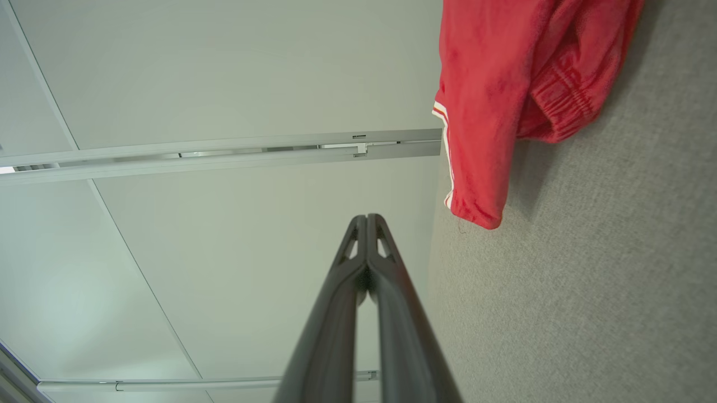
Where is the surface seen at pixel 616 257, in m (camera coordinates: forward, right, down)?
(0.117, 0.114, 0.024)

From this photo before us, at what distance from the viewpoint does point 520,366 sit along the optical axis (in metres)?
0.194

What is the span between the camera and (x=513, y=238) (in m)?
0.187

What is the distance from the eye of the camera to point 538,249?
16.5 cm

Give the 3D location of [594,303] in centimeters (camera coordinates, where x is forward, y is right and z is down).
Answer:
(13.1, 11.6, 4.9)

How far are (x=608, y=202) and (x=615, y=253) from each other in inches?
0.89

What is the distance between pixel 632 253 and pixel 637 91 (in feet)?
0.214

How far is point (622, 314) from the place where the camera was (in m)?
0.118

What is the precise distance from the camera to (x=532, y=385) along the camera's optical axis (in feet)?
0.604

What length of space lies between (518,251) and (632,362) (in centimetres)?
8.0

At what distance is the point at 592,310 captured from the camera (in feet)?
0.434

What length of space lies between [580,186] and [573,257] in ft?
0.123

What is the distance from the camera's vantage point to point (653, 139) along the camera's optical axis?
0.096 meters

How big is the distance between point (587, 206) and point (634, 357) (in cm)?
6.9

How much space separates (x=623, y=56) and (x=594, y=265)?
9.2 centimetres

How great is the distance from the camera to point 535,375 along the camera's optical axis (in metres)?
0.179

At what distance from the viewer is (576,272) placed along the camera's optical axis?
140mm

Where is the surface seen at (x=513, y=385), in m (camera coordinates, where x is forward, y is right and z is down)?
(0.204, 0.118, 0.139)
